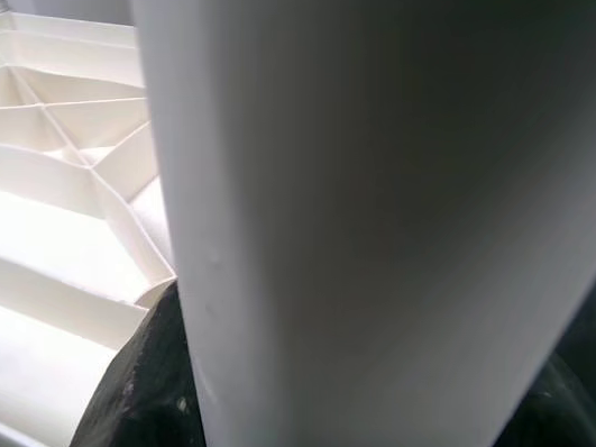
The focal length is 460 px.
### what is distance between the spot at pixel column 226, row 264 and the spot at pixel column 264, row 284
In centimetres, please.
0.5 centimetres.

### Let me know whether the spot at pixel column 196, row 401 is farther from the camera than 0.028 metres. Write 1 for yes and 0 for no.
1

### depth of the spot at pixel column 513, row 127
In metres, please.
0.045 metres.

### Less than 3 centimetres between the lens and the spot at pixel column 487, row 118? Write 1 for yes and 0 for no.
0

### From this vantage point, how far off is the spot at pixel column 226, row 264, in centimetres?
5.5 centimetres.

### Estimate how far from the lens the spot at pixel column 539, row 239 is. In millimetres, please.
53 millimetres.

